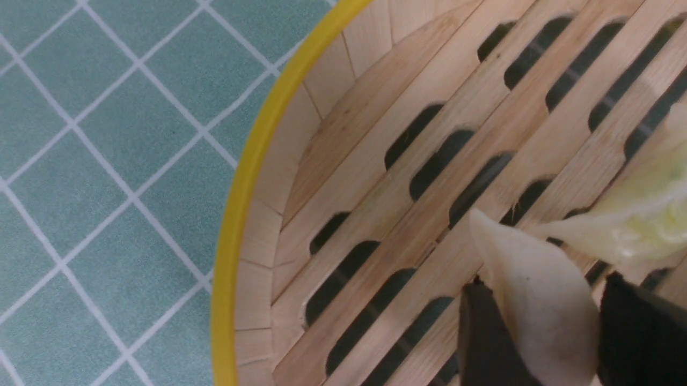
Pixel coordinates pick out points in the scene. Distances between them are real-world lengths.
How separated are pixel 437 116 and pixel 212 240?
103 millimetres

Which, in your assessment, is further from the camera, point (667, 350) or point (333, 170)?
point (333, 170)

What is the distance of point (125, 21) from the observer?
0.233 metres

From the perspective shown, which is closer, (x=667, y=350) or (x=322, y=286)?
(x=667, y=350)

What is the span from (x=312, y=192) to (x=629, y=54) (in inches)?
4.50

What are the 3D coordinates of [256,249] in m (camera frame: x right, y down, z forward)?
(-0.029, 0.014, 0.145)

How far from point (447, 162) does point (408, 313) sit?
0.052 metres

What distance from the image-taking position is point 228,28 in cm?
22.3

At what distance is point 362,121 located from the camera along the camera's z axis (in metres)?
0.167

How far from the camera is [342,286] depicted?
15.8 centimetres

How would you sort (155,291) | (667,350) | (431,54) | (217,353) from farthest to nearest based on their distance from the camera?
(155,291)
(431,54)
(217,353)
(667,350)

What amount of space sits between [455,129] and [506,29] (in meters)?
0.040

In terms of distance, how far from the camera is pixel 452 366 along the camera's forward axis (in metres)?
0.148

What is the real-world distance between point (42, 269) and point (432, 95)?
177 millimetres

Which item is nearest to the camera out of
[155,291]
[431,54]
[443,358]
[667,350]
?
[667,350]

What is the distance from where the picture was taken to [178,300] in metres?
0.195

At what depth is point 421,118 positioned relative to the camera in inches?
6.64

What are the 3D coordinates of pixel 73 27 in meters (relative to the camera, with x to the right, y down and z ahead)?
(-0.136, -0.085, 0.237)

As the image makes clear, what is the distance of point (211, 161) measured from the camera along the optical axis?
0.208 m

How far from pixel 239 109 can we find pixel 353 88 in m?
0.066

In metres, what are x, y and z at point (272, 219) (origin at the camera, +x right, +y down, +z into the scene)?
(-0.026, 0.006, 0.156)

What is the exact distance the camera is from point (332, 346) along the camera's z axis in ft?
0.504

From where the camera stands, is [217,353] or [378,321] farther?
[378,321]
